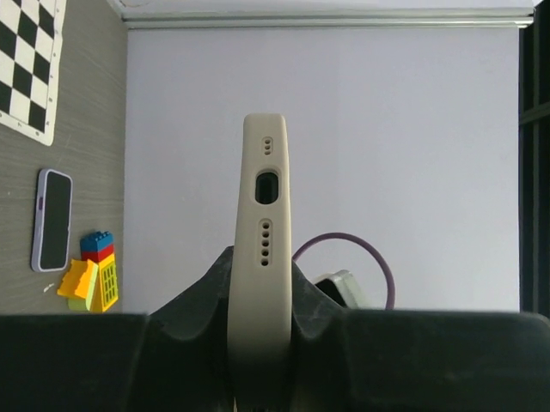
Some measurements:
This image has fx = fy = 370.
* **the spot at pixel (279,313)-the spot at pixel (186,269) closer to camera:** spot at pixel (279,313)
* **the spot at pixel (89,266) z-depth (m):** 0.618
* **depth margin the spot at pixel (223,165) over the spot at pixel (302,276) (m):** 0.775
